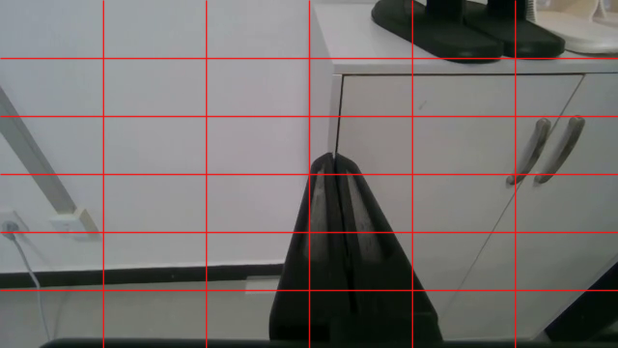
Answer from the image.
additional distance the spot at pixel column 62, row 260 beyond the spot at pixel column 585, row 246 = 0.323 meters
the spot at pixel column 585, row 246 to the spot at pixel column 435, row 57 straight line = 0.442 meters
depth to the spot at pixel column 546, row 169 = 0.377 meters
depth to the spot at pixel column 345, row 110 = 0.298 meters
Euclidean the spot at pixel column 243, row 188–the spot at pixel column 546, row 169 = 0.547 meters
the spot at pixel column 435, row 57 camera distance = 0.293 meters
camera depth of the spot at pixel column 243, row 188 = 0.706 meters
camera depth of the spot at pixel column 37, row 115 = 0.569 meters
